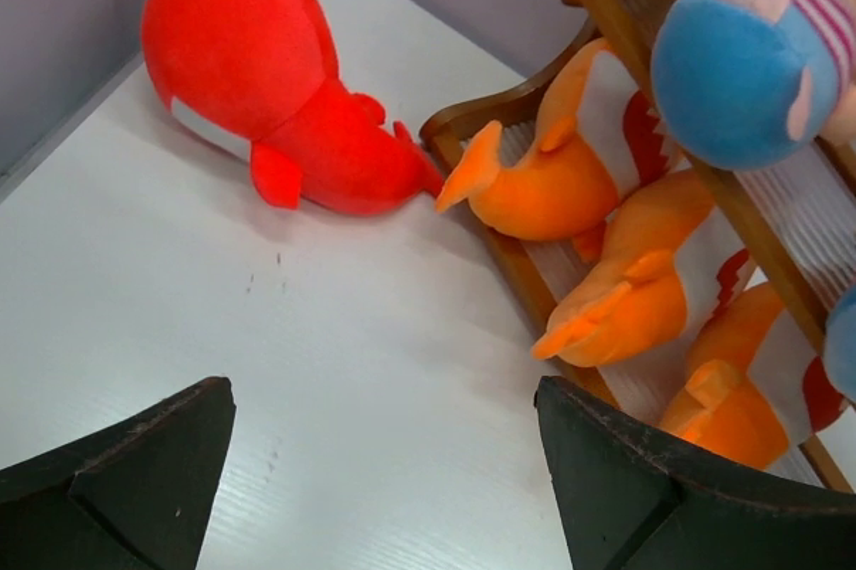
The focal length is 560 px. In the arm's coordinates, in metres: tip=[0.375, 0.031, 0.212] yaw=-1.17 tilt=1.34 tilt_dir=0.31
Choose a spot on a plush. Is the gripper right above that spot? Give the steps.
Plush: pixel (240, 53)
Spot straight below the gripper: (274, 492)
Offset right in the picture ≈ -0.054 m
Offset up in the picture ≈ 0.215 m
Picture right, in the arm's axes = (cos(yaw), sin(yaw)) = (cos(-1.17), sin(-1.17)) = (0.390, -0.921)
Picture up, in the arm's axes = (-sin(yaw), cos(yaw)) = (0.921, 0.390)
Move = offset right × picture right + offset up × picture up = -0.054 × (0.390, -0.921) + 0.215 × (0.921, 0.390) = (0.177, 0.134) m
Target = tip + move = (0.375, 0.031) + (0.177, 0.134) = (0.552, 0.165) m
Length of the move = √(0.177² + 0.134²) = 0.222 m
Lined up (within 0.02 m)? 0.222 ≥ 0.02, so no
